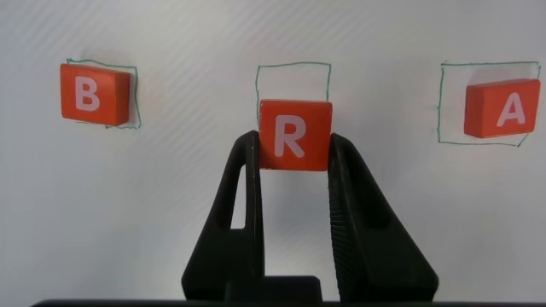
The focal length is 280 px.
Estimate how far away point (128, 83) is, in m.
0.158
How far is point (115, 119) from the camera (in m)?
0.151
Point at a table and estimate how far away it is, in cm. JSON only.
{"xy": [171, 196], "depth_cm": 17.9}
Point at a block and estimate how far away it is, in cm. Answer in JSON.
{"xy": [504, 108], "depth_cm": 15.0}
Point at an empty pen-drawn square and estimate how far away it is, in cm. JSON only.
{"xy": [293, 78], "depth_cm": 16.0}
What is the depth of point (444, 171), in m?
0.176
